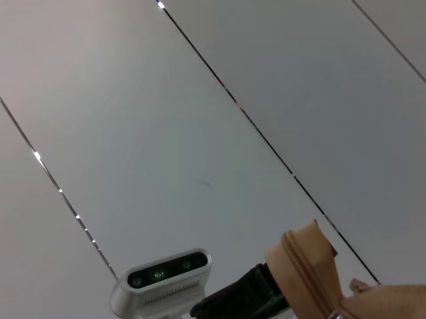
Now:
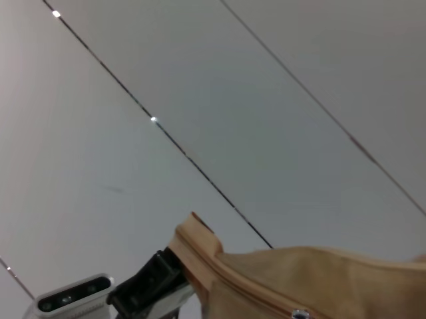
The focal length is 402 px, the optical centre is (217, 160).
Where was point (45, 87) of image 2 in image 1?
[146, 76]
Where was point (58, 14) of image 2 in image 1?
[163, 5]
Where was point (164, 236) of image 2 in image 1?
[248, 235]
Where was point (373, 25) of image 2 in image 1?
out of view
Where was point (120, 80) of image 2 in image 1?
[217, 72]
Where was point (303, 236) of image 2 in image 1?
[405, 254]
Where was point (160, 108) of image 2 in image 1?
[255, 103]
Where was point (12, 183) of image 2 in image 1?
[109, 167]
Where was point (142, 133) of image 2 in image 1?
[234, 128]
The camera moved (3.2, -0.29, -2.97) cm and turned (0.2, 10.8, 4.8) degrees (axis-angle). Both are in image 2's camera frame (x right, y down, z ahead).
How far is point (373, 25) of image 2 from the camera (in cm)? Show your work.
Match in image 1: out of view, so can't triangulate
Depth by eye ≈ 42.3 cm
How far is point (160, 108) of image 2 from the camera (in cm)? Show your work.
Match in image 1: (255, 103)
Lens distortion: small
Without the rotation = (255, 103) rotated by (-0.2, -10.8, -4.8) degrees = (174, 105)
Disparity in x = 174 − 160 = 14 px
Pixels from centre = 174 − 217 = -43 px
Depth = (focal length × move right − pixels from centre × move ahead) / disparity = (402 × 3.2 − (-43) × (-2.97)) / 14 = (1286.4 − 127.71) / 14 = 1158.69 / 14 = 82.8 cm
